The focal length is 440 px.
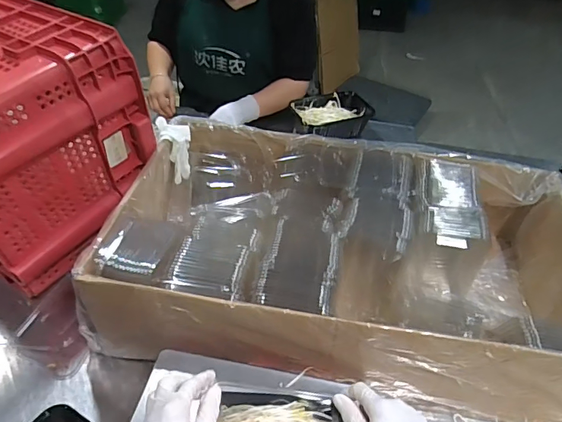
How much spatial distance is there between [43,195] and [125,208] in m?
0.135

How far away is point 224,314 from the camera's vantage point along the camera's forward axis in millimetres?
570

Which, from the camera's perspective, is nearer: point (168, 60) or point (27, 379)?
point (27, 379)

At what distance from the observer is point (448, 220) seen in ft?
2.452

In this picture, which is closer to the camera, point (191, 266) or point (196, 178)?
point (191, 266)

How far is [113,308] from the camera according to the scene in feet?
1.978

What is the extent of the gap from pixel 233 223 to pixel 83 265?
8.46 inches

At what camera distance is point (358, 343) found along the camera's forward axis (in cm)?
56.7

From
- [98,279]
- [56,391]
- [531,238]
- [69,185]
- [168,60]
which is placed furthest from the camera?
[168,60]

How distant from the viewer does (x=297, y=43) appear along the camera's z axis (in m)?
1.199

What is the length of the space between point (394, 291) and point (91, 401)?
1.654 feet

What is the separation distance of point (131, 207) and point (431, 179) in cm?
53.2

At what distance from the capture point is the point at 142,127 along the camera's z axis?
2.555 ft

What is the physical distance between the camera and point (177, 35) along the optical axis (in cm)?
119.2

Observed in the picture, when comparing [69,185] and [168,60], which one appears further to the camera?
[168,60]

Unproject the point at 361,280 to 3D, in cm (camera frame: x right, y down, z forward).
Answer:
(14.9, 12.8, 80.8)

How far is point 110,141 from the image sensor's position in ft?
2.539

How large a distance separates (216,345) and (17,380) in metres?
0.324

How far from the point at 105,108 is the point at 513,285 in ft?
2.686

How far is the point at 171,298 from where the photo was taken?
570 mm

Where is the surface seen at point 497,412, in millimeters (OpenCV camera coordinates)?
(323, 301, 645)

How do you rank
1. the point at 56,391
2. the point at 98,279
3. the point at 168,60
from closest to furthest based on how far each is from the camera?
the point at 98,279 < the point at 56,391 < the point at 168,60

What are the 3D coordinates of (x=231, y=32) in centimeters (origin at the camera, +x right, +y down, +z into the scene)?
(-13.2, -47.8, 117.4)
